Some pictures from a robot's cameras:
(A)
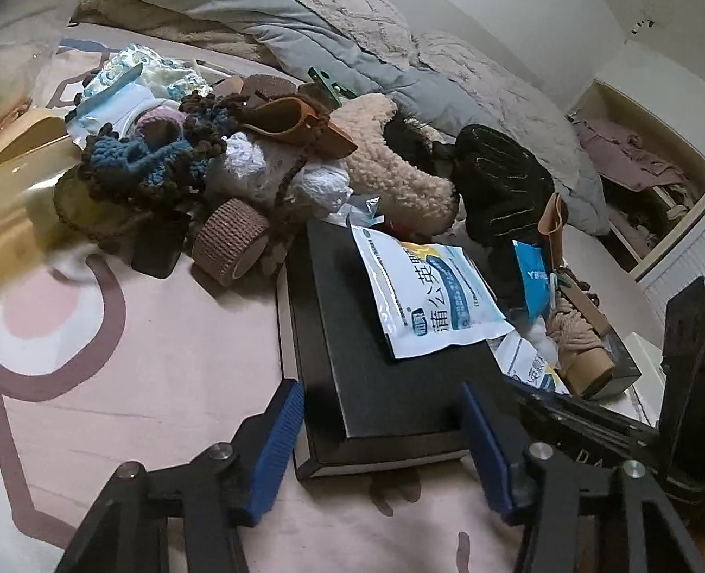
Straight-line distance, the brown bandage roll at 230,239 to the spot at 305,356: 7 centimeters.
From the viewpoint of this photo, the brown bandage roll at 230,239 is 15 centimeters away.
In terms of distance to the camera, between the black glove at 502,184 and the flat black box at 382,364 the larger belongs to the black glove.
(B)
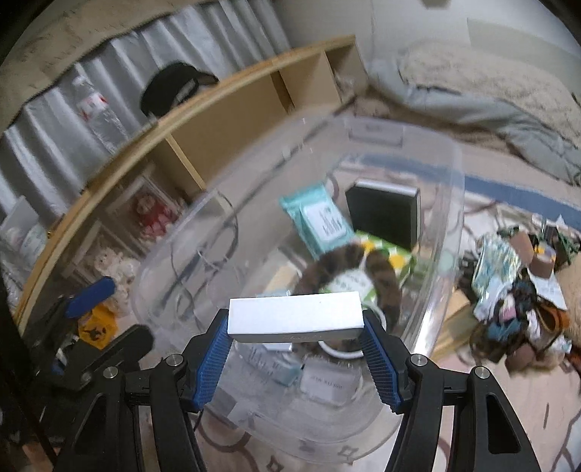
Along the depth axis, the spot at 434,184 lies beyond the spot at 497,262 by 20 centimeters.
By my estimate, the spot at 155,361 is 38 centimeters from the camera.
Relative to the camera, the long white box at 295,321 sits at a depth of 10 centimeters.
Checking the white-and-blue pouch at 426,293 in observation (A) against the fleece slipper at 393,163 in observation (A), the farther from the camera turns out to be the fleece slipper.
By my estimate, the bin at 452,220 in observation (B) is 16 centimeters from the camera.
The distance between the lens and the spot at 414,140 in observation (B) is 28 centimeters.
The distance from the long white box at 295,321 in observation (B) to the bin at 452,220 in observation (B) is 15 centimeters.
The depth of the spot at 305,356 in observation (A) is 13 centimeters.
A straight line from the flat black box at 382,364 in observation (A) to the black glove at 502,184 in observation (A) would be 18 centimeters long.
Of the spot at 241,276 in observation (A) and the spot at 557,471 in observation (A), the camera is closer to the spot at 557,471 in observation (A).
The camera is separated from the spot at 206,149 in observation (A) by 14 centimeters.
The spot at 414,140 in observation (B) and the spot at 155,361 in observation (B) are 61 centimeters apart.
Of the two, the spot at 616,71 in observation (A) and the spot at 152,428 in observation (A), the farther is the spot at 616,71 in observation (A).
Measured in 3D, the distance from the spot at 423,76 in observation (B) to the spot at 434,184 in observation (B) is 40 centimeters.
